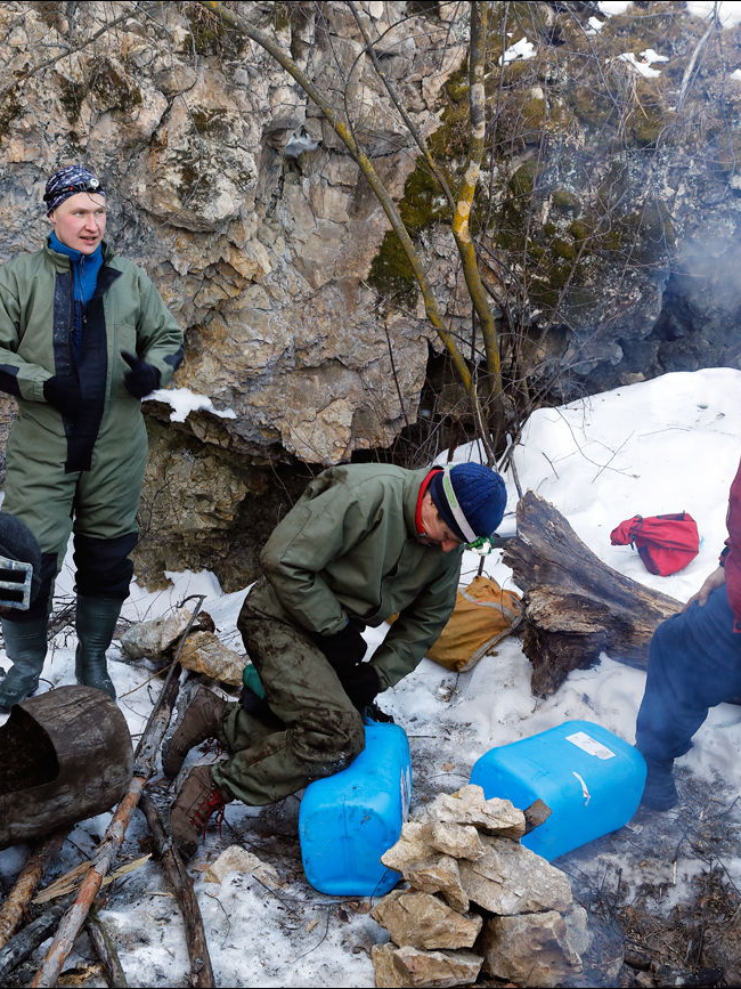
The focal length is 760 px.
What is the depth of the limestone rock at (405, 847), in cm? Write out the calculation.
Opposite edges: (428, 824), (396, 871)
Actual span ≈ 17.9 cm
Span in pixels = √((428 - 396)² + (871 - 824)²) = 57 px
Depth = focal length · actual span / span in pixels = 760 · 17.9 / 57 = 238.7 cm
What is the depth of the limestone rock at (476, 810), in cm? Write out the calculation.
Opposite edges: (427, 808), (526, 827)
Actual span ≈ 33.0 cm
Span in pixels = √((526 - 427)² + (827 - 808)²) = 101 px
Depth = focal length · actual span / span in pixels = 760 · 33.0 / 101 = 248.3 cm
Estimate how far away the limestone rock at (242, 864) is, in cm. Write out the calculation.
Opposite edges: (203, 875), (283, 883)
Actual span ≈ 28.6 cm
Span in pixels = √((283 - 203)² + (883 - 875)²) = 80 px
Depth = focal length · actual span / span in pixels = 760 · 28.6 / 80 = 271.7 cm
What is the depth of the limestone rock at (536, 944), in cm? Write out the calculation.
Opposite edges: (480, 952), (577, 952)
Actual span ≈ 28.7 cm
Span in pixels = 577 - 480 = 97 px
Depth = focal length · actual span / span in pixels = 760 · 28.7 / 97 = 224.9 cm
